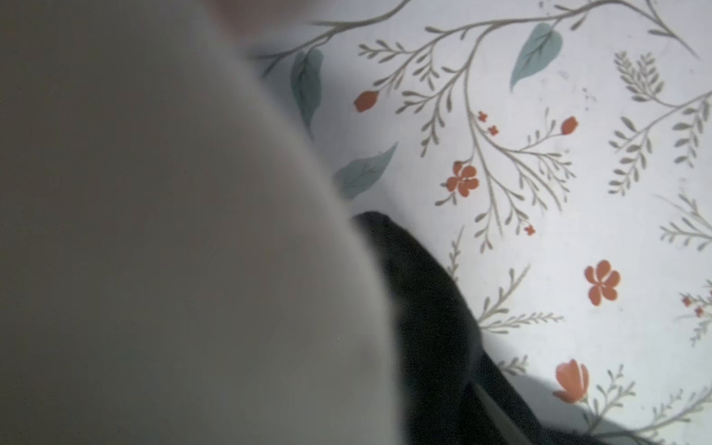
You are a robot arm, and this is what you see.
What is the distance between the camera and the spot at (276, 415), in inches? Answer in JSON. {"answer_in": 4.1}
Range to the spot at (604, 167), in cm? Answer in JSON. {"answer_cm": 12.7}
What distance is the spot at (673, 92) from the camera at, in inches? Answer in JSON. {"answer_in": 5.2}
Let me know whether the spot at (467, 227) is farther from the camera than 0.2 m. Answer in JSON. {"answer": false}
